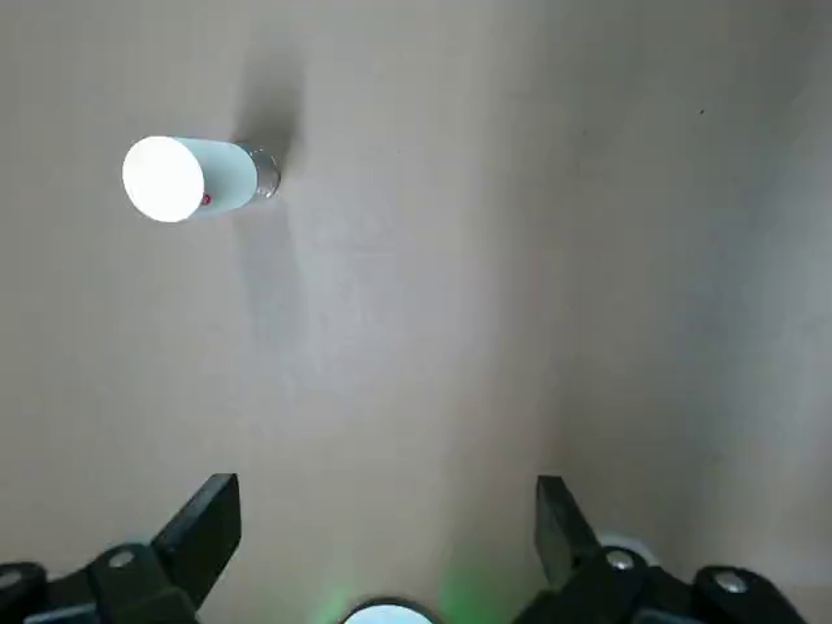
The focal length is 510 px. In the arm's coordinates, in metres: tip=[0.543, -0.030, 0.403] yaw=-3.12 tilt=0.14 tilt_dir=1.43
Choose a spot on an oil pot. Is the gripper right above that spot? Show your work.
Oil pot: pixel (195, 180)
Going straight down, the gripper lands at: (424, 267)
Gap right in the image ≈ -0.158 m
Gap up in the image ≈ 0.093 m
Image right, in the arm's axes = (cos(yaw), sin(yaw)) = (cos(-3.12), sin(-3.12)) = (-1.000, -0.022)
Image up, in the arm's axes = (-sin(yaw), cos(yaw)) = (0.022, -1.000)
Move = gap right * image right + gap up * image up = -0.158 * (-1.000, -0.022) + 0.093 * (0.022, -1.000) = (0.160, -0.090) m
Target = tip + move = (0.543, -0.030) + (0.160, -0.090) = (0.703, -0.120) m
Distance to move = sqrt(0.160^2 + (-0.090)^2) = 0.184 m
Lined up (within 0.02 m)? 0.184 >= 0.02, so no
